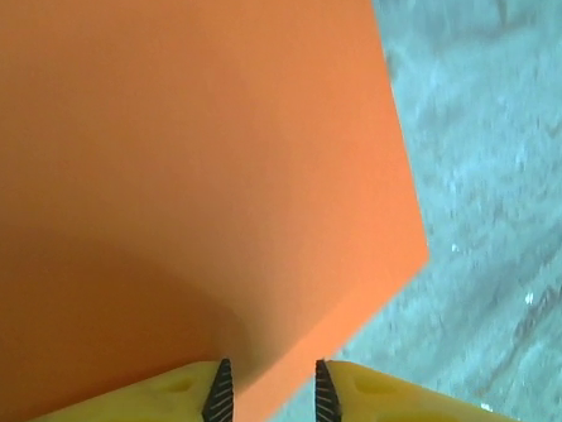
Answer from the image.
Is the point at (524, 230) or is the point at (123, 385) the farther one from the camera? the point at (524, 230)
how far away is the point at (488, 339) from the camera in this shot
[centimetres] 16.2 cm
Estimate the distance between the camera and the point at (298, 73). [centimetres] 9.1 cm
